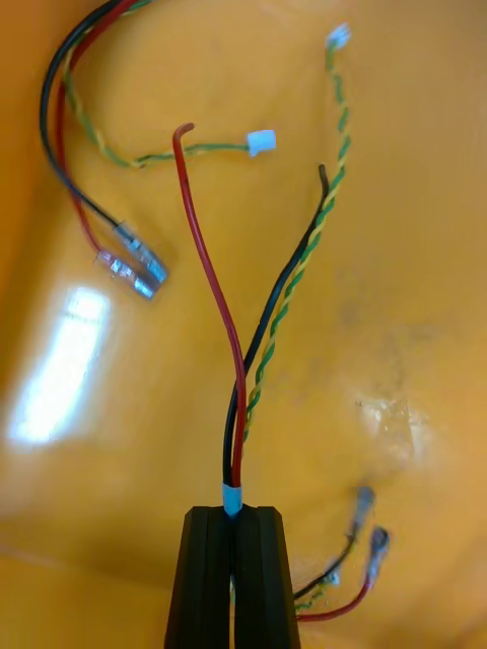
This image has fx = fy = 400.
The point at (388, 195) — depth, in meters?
Estimated at 0.127 m.
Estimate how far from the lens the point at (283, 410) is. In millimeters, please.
Its depth is about 156 mm.
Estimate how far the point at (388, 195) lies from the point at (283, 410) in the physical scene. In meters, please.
It comes to 0.085 m.
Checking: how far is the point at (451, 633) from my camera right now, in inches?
Looks like 8.4 in.
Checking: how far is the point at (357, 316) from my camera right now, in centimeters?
I'd say 14.2 cm.
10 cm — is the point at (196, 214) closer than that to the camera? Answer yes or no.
No.
